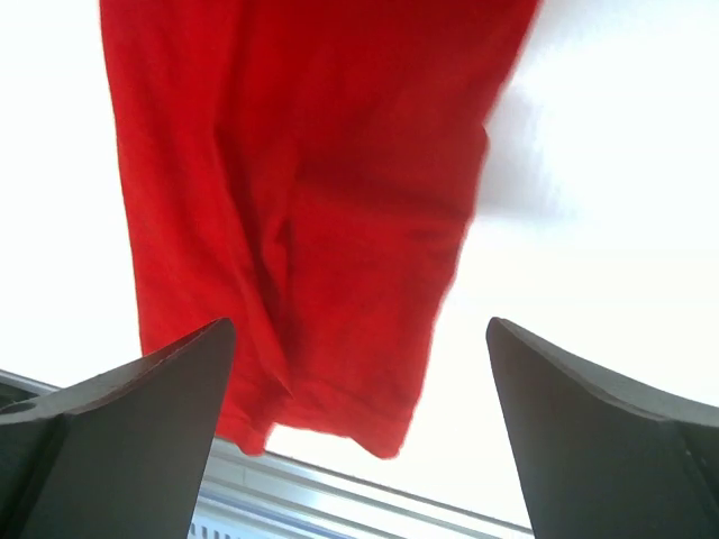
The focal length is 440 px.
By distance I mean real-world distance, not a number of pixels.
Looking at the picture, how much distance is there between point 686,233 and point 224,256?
230mm

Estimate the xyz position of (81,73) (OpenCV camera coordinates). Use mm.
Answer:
(-145, -105, 226)

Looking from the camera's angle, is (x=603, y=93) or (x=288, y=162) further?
(x=288, y=162)

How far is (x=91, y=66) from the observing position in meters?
0.223

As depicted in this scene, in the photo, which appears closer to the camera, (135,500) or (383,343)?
(135,500)

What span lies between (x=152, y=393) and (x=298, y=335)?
166 millimetres

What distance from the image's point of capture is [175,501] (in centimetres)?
10.5

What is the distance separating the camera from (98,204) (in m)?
0.259

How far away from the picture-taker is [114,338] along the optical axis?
0.304m

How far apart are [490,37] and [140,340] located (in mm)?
259

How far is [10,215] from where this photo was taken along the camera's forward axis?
27.7cm

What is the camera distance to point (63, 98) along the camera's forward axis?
0.234 metres

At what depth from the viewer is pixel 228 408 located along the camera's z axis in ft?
0.933

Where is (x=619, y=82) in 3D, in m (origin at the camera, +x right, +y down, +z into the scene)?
(0.105, -0.079, 0.176)

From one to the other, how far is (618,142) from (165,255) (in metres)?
0.240

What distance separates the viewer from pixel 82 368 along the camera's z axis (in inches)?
12.81

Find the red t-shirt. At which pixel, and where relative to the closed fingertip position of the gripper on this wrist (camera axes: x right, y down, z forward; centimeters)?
[303,202], offset (-2.8, -5.5, 7.6)

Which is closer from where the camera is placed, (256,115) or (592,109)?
(592,109)
